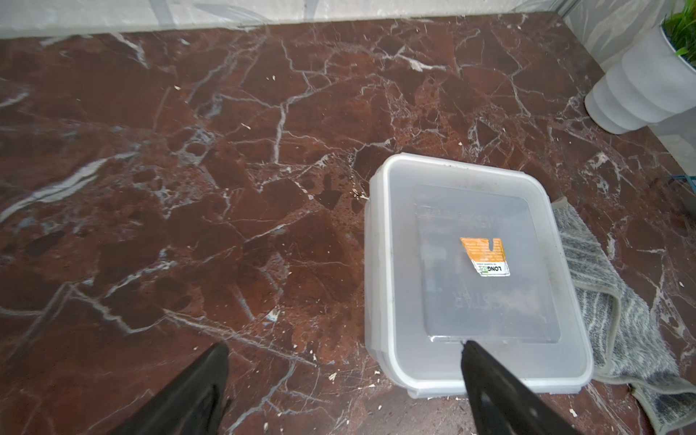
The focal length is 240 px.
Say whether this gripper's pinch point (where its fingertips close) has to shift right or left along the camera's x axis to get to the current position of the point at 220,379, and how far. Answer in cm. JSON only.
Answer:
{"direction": "left", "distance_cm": 4.6}

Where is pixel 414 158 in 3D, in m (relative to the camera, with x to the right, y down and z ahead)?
(0.061, -0.049, 0.220)

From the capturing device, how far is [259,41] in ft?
1.110

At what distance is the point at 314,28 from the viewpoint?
37.1cm

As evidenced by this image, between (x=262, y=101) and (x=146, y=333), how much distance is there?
25.7cm

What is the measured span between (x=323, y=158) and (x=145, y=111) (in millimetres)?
202

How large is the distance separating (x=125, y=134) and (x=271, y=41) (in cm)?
21.6

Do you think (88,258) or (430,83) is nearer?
(88,258)

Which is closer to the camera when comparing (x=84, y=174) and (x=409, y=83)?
(x=84, y=174)

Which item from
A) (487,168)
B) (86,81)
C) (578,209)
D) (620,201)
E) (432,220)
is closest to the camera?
(432,220)

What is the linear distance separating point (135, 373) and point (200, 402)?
7.02 inches

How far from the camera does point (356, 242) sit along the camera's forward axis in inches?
10.59

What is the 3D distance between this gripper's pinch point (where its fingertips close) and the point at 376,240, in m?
0.107

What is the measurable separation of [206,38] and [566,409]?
59.0 cm

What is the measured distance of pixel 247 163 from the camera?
0.899 feet

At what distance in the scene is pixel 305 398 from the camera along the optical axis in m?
0.211

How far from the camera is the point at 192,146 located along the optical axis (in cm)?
26.8

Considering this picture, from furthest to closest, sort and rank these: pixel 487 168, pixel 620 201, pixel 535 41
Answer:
pixel 535 41
pixel 620 201
pixel 487 168

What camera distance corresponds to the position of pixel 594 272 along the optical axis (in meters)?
0.287

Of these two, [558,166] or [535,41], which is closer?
[558,166]

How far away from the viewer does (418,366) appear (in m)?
0.163

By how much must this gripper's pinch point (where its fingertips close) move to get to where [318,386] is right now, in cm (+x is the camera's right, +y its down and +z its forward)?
(-2.5, 9.0, 12.1)

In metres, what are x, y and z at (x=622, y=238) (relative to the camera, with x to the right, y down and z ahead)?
(0.404, 0.030, 0.356)

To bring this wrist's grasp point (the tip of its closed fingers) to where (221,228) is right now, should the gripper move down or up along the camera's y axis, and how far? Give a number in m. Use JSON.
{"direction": "up", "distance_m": 0.039}

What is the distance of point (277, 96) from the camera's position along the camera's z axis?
1.028 ft

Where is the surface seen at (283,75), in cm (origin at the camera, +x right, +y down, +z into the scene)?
(-8.4, -17.7, 32.7)

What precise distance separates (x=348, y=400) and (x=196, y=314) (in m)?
0.152
